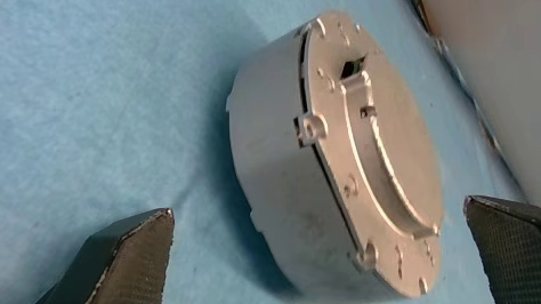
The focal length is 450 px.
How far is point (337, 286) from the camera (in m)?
0.13
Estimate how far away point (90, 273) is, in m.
0.07
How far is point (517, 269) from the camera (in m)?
0.08
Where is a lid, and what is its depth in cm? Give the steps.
Pixel: (373, 153)
Edges: (290, 32), (384, 299)
Apparent span = √((384 - 290)² + (299 - 32)²) = 283 px
True span ≈ 8.4 cm
Distance from the camera = focal length × true span / apparent span = 450 × 8.4 / 283 = 13.4 cm
